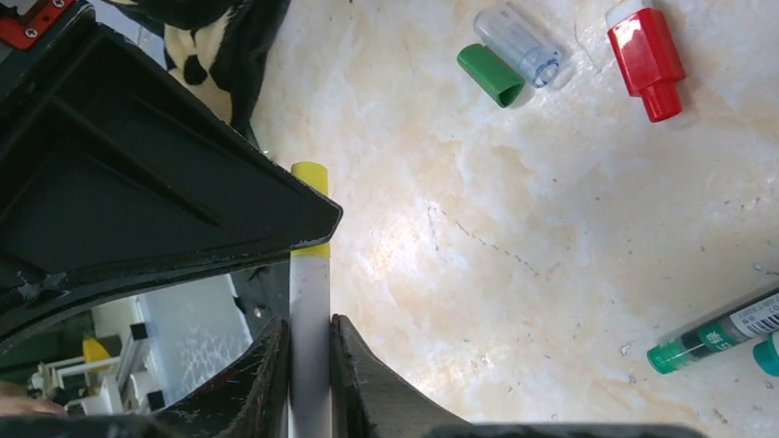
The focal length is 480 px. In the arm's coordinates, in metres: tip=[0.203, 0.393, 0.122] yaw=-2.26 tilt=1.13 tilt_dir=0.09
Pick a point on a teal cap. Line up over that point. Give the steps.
Teal cap: at (768, 360)
Spot straight below the gripper: (311, 325)
Error right in the picture ~ 0.088 m
Error up in the picture ~ -0.004 m
Picture right, in the arm's axes = (cos(yaw), sin(yaw)) = (cos(-2.26), sin(-2.26)) = (-0.636, -0.772)
Picture up, in the arm's axes = (-sin(yaw), cos(yaw)) = (0.772, -0.636)
Move = error right * picture right + error up * picture up = 0.088 * (-0.636, -0.772) + (-0.004) * (0.772, -0.636) = (-0.059, -0.065) m
Target = tip + move = (0.203, 0.393) + (-0.059, -0.065) = (0.144, 0.328) m
Distance to move = sqrt((-0.059)**2 + (-0.065)**2) = 0.088 m
Lined up to begin with (within 0.02 m)? 0.088 >= 0.02, so no
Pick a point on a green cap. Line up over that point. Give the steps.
Green cap: at (490, 72)
Spot straight below the gripper: (311, 325)
Error right in the picture ~ -0.011 m (measured in the arm's xy plane; from this camera angle, the point appears right of the landing spot)
Error up in the picture ~ 0.091 m
Picture right, in the arm's axes = (cos(yaw), sin(yaw)) = (cos(-2.26), sin(-2.26)) = (-0.636, -0.772)
Picture up, in the arm's axes = (-sin(yaw), cos(yaw)) = (0.772, -0.636)
Move = error right * picture right + error up * picture up = -0.011 * (-0.636, -0.772) + 0.091 * (0.772, -0.636) = (0.077, -0.049) m
Target = tip + move = (0.203, 0.393) + (0.077, -0.049) = (0.280, 0.344) m
Distance to move = sqrt(0.077**2 + (-0.049)**2) = 0.091 m
Lined up to begin with (within 0.02 m)? 0.091 >= 0.02, so no
